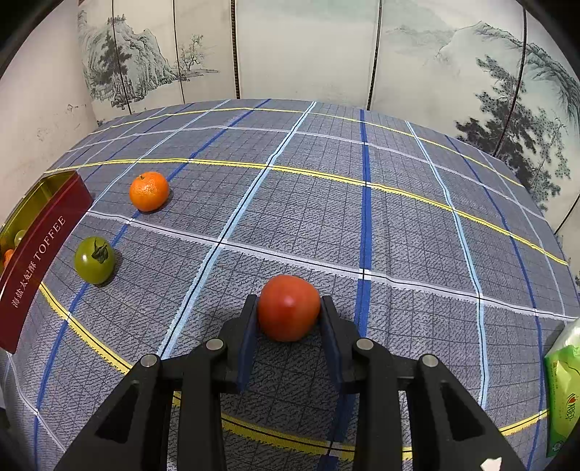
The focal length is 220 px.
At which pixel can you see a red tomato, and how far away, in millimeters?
(289, 308), 98 millimeters

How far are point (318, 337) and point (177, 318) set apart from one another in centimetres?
8.5

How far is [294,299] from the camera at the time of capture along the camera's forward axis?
9.9cm

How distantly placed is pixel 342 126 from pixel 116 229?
0.340 meters

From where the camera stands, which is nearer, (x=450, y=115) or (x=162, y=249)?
(x=162, y=249)

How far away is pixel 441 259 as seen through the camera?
149 mm

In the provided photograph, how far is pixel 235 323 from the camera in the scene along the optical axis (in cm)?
8.9

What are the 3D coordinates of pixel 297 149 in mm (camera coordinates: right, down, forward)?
(11, -116, 251)

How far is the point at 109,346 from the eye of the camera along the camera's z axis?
10.1 cm

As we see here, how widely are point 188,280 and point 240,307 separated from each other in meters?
0.042

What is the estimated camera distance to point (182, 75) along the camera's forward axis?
0.796 m

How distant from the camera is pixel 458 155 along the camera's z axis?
0.299m

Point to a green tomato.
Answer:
(94,259)

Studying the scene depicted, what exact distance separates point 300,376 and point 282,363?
0.040 feet

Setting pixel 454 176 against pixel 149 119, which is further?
pixel 149 119

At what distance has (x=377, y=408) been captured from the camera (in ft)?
0.148

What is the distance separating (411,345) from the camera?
0.357 ft

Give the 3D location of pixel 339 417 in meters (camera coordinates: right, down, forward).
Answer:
(0.026, 0.087, 0.086)

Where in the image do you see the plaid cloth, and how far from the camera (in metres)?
(399, 225), 0.172 metres

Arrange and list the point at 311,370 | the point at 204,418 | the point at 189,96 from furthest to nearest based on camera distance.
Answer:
the point at 189,96 → the point at 311,370 → the point at 204,418
